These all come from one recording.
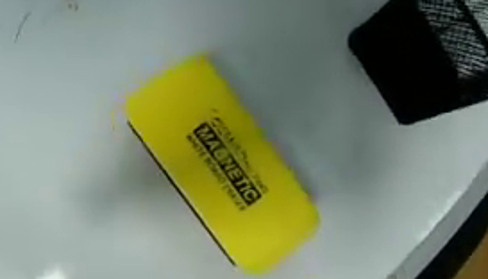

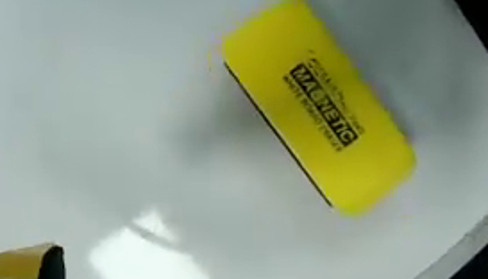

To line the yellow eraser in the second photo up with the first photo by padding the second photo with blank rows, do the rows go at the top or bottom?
Top
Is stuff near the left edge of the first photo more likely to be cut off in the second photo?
No
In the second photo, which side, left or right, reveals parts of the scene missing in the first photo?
Left
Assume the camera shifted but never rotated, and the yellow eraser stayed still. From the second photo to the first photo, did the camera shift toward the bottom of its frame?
No
